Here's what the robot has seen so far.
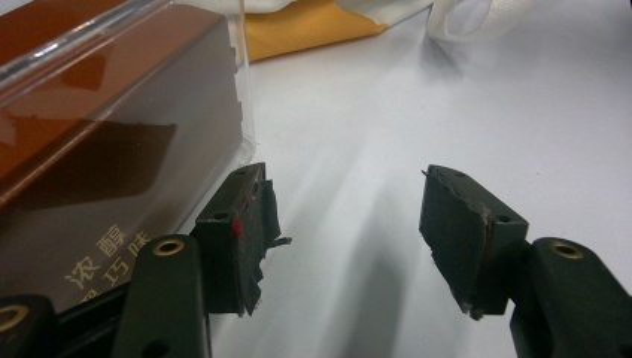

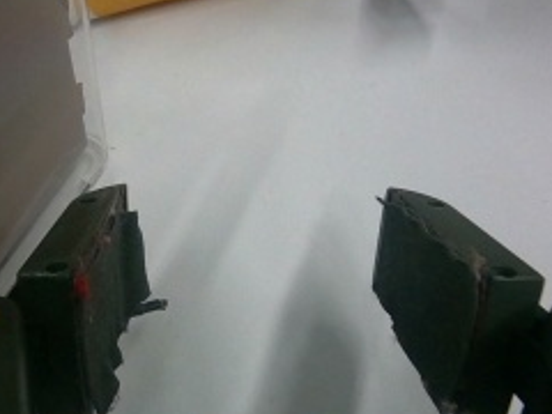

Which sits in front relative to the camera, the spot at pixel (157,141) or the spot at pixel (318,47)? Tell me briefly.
That would be the spot at pixel (157,141).
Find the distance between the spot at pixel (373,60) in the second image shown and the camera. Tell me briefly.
I'd estimate 7.1 in.
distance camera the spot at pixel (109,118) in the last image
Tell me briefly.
It's about 5.6 in away.
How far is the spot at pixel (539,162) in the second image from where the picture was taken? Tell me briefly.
Close to 6.5 in.
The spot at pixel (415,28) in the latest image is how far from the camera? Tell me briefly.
Looks like 7.6 in.
